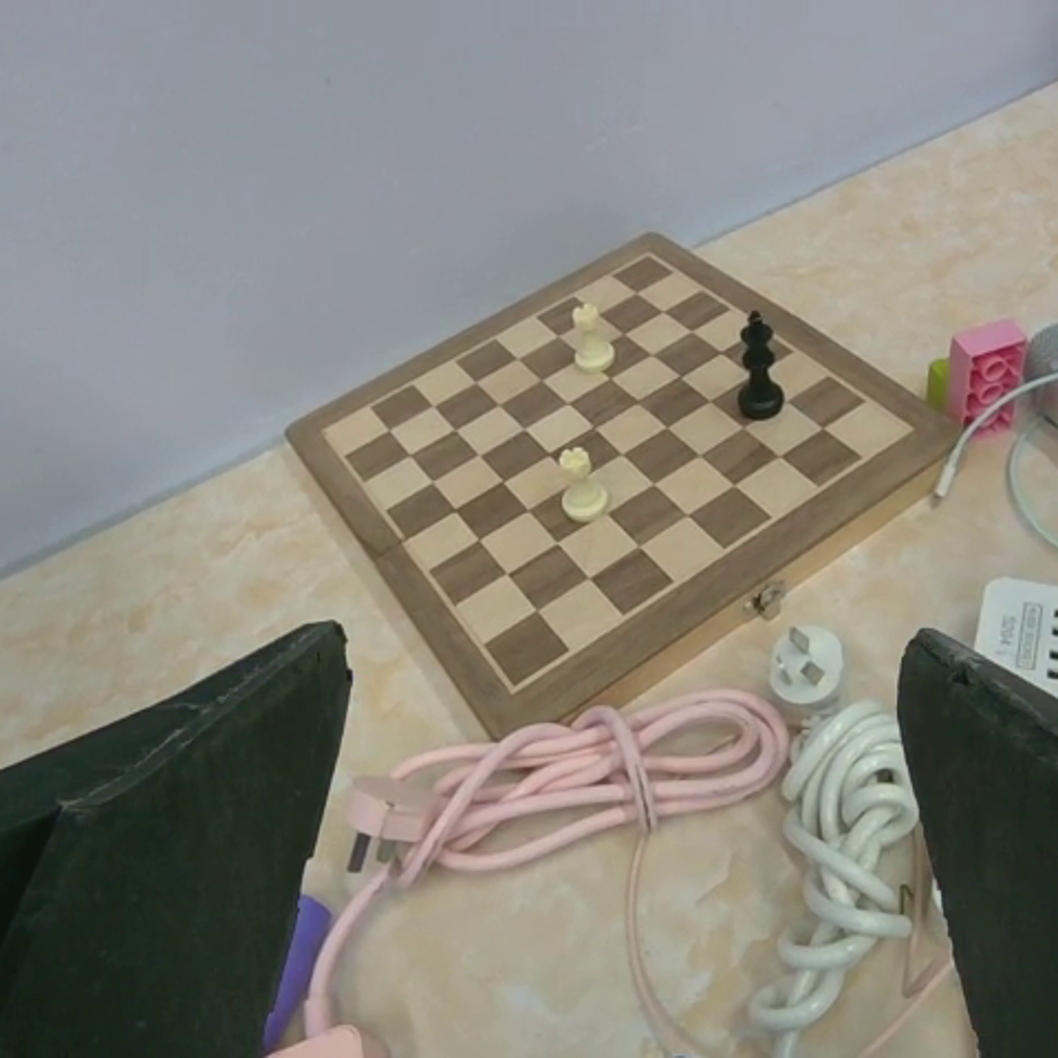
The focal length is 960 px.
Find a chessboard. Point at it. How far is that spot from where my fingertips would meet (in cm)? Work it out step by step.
Where the fingertips would meet: at (612, 653), depth ~ 14.9 cm
Chessboard: at (560, 607), depth ~ 46.7 cm
Forward = object depth - fingertip depth = 46.7 - 14.9 = 31.8 cm
Right of the fingertips ~ -2.5 cm
Down from the fingertips ~ 1.9 cm
Total distance = sqrt(forward**2 + right**2 + down**2) = sqrt(31.8**2 + (-2.5)**2 + 1.9**2) = 32.0 cm
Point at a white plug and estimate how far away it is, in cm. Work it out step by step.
Position in the image: (807, 651)
Edges: (806, 627), (806, 719)
Span in pixels = 719 - 627 = 92 px
Real span ~ 3.9 cm
Depth = focal length * real span / span in pixels = 960 * 3.9 / 92 = 40.7 cm
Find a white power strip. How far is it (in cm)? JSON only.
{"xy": [1041, 618], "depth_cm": 41.0}
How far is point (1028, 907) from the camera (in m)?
0.10
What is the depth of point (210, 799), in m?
0.10
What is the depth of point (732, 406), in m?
0.54
